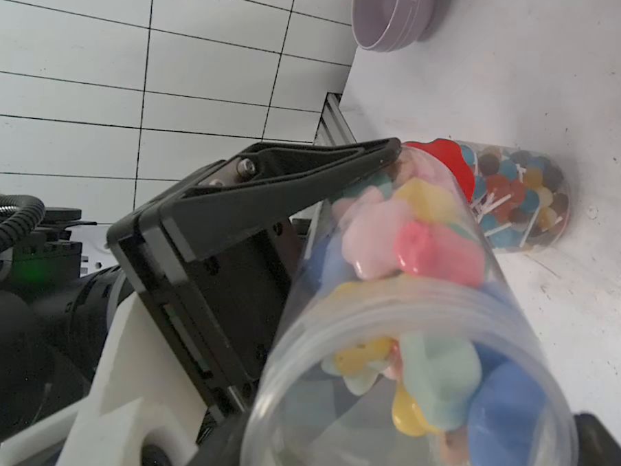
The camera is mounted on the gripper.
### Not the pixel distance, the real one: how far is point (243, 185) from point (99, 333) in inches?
3.9

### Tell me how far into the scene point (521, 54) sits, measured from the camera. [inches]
13.8

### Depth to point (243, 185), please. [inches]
6.7

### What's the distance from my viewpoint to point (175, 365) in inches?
7.6

